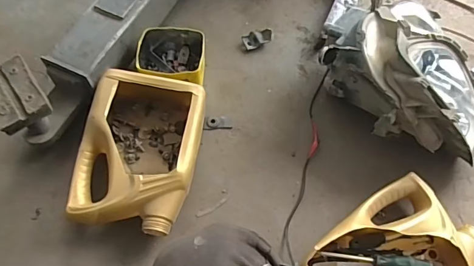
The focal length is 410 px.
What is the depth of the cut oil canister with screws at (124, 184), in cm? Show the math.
Edges: (176, 79), (145, 233)
Actual span ≈ 29.5 cm
Apparent span = √((176 − 145)² + (233 − 79)²) = 157 px
Depth = focal length × actual span ÷ apparent span = 410 × 29.5 ÷ 157 = 77.0 cm
